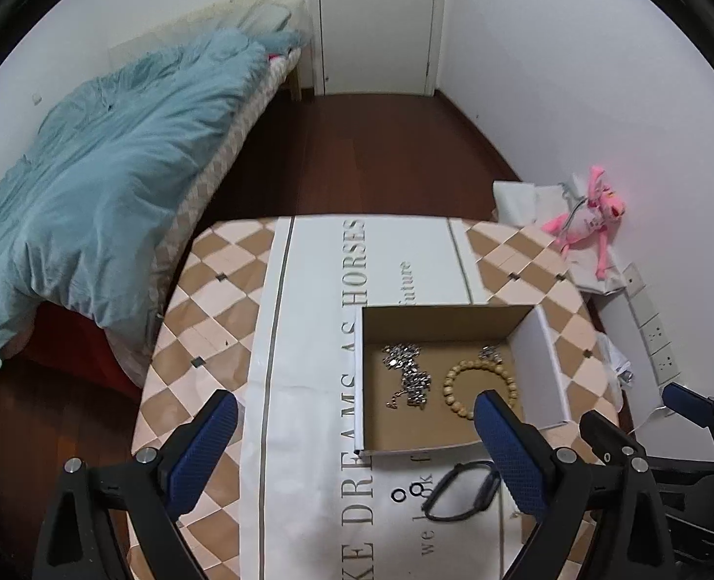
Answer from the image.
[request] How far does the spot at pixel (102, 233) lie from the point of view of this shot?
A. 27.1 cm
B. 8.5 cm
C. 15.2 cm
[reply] A. 27.1 cm
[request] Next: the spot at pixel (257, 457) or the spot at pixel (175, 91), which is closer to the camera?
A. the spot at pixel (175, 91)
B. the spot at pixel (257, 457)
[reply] B. the spot at pixel (257, 457)
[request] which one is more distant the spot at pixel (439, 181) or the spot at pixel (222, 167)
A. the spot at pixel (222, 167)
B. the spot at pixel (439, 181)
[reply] B. the spot at pixel (439, 181)
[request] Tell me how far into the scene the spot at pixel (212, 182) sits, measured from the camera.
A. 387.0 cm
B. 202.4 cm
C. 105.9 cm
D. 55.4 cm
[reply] D. 55.4 cm
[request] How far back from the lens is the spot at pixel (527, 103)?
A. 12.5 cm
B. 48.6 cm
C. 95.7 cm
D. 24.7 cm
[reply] C. 95.7 cm
